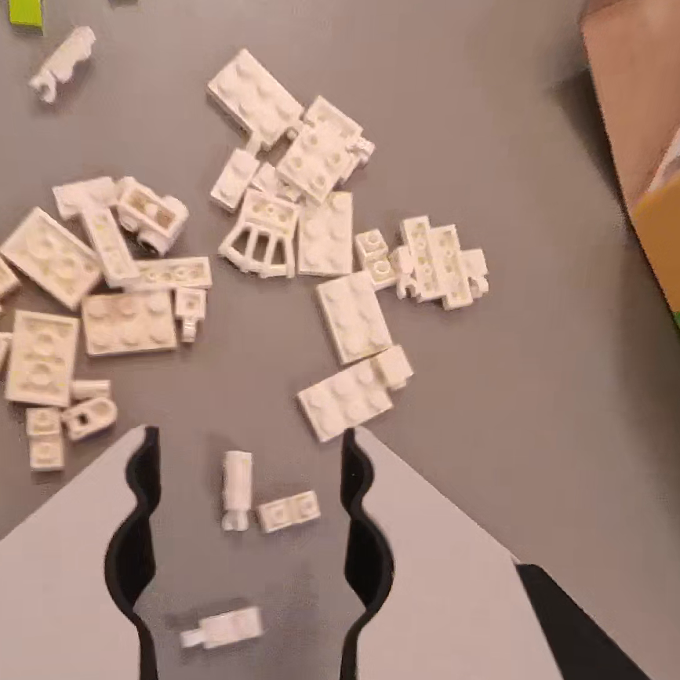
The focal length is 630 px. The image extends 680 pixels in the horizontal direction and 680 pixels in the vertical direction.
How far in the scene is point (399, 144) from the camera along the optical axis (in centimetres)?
21.5

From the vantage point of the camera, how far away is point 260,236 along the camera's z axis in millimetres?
192

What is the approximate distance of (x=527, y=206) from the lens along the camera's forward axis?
0.223 m

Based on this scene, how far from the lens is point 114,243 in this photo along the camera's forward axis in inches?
6.89

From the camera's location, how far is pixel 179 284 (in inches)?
7.00

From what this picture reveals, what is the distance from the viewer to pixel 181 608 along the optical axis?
15.9 cm

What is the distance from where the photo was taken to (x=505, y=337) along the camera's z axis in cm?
21.0

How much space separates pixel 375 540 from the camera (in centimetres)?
9.7
